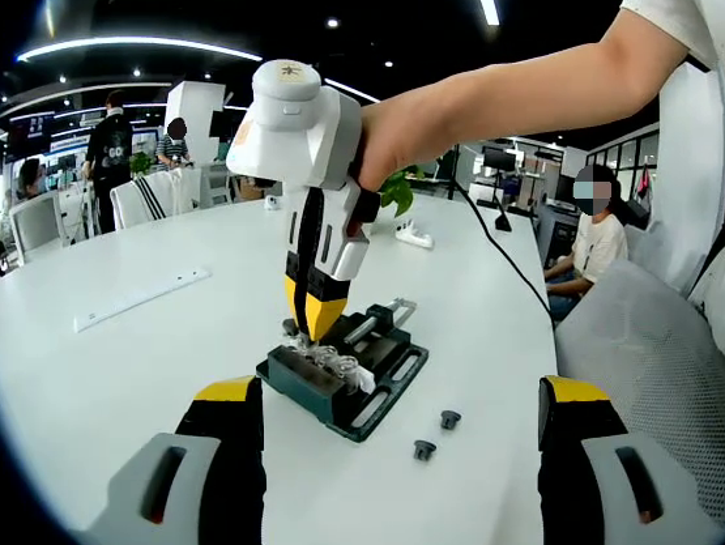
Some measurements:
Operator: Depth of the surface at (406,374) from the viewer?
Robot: about 27.0 centimeters
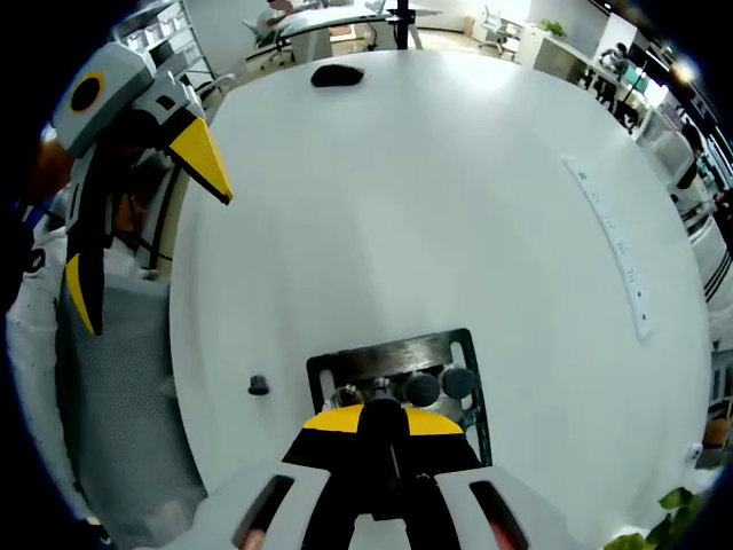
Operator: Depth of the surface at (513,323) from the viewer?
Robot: about 19.6 centimeters
